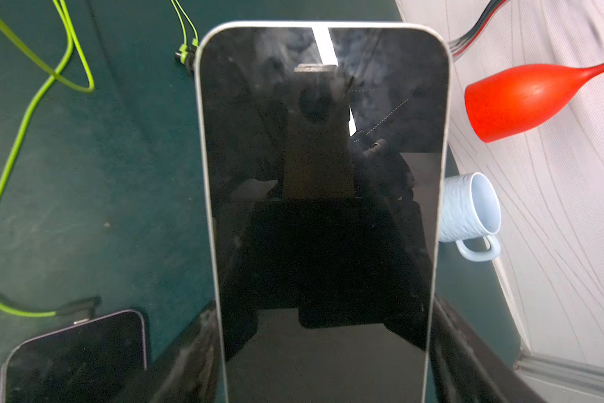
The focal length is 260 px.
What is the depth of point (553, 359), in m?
0.492
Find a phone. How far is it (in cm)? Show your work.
Position in the image: (324, 99)
Edge pixels: (208, 212), (438, 212)
Size in the image = 438 - 208 = 230 px
Physical size ~ 7.6 cm
Depth = focal length * physical size / size in the image = 260 * 7.6 / 230 = 8.6 cm
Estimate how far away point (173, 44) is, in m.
0.288
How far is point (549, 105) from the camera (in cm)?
29.9
